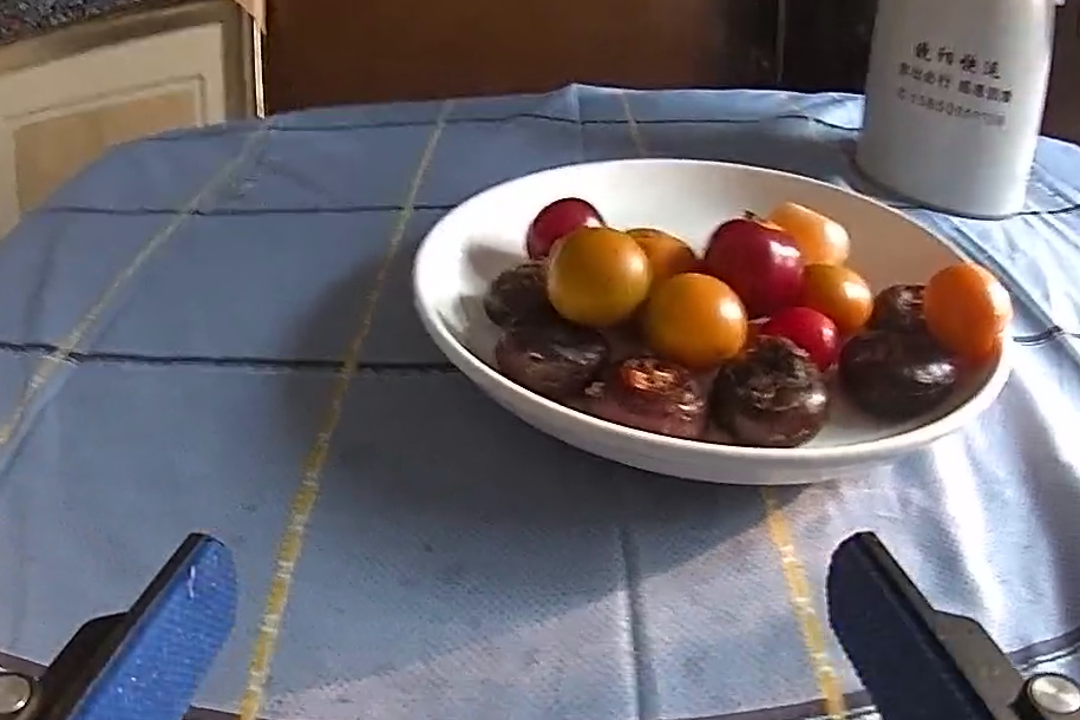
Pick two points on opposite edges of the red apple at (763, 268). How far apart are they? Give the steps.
True size: about 4.2 cm
Edge pixels: (719, 227), (797, 301)
Apparent size = sqrt((797 - 719)^2 + (301 - 227)^2) = 108 px
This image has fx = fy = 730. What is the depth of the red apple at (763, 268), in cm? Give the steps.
Distance = focal length * true size / apparent size = 730 * 4.2 / 108 = 28.4 cm
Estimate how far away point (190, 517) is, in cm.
22.8
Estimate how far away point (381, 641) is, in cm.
19.1
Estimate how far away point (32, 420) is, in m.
0.266
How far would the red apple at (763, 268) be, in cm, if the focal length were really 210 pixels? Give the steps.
Distance = focal length * true size / apparent size = 210 * 4.2 / 108 = 8.2 cm
